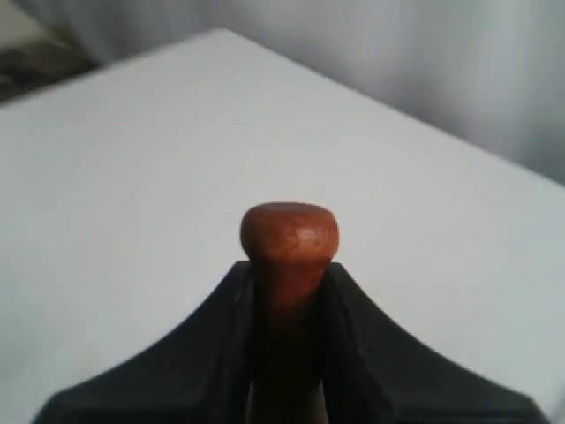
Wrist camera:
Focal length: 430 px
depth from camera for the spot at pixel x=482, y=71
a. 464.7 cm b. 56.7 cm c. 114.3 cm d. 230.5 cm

b. 56.7 cm

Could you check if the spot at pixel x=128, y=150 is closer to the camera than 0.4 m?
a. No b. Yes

a. No

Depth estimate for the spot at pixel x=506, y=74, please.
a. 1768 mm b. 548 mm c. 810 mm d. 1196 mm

b. 548 mm

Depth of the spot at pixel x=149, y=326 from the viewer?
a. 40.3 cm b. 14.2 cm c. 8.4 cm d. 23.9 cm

a. 40.3 cm

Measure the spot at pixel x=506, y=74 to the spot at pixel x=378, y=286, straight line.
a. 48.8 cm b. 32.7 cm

b. 32.7 cm

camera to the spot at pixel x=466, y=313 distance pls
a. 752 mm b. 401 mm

b. 401 mm

